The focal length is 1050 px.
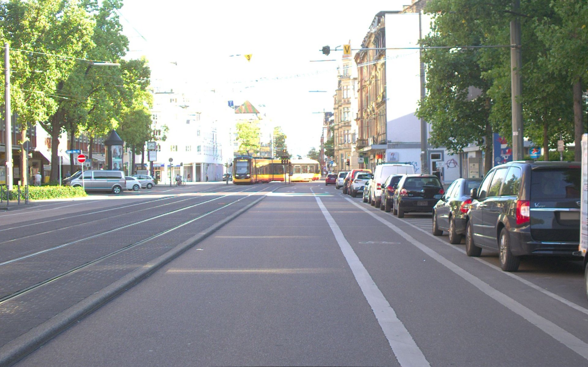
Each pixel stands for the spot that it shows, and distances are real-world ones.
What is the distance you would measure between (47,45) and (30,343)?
70.5 m

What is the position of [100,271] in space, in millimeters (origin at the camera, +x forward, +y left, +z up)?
(15395, 2809, -1341)

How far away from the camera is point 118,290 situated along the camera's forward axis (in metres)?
12.7

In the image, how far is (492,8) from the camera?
111 feet

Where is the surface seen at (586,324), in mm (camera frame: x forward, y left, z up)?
(10913, -3062, -1493)

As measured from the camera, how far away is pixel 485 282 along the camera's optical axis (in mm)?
15094

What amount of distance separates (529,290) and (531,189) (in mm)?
2201

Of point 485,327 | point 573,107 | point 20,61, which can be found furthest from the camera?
point 20,61

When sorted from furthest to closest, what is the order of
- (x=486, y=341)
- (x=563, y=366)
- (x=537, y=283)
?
(x=537, y=283), (x=486, y=341), (x=563, y=366)

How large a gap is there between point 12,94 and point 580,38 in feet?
176

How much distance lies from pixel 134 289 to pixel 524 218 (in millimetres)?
6025

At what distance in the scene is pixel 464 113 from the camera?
165 ft

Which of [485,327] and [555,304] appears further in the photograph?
[555,304]

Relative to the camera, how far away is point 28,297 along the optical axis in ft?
41.1

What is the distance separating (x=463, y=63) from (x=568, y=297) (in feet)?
121

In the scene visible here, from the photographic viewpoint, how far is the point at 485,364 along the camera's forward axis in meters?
8.50

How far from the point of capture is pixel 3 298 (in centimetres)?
1217

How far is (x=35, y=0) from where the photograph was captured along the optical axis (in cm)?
7671

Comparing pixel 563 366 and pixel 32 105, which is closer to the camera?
pixel 563 366

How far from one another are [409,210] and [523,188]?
1925 centimetres

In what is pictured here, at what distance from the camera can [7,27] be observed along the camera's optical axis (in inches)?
2969

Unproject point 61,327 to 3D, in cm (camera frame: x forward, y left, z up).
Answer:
(972, 213, -136)

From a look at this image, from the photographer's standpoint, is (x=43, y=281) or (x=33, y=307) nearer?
(x=33, y=307)
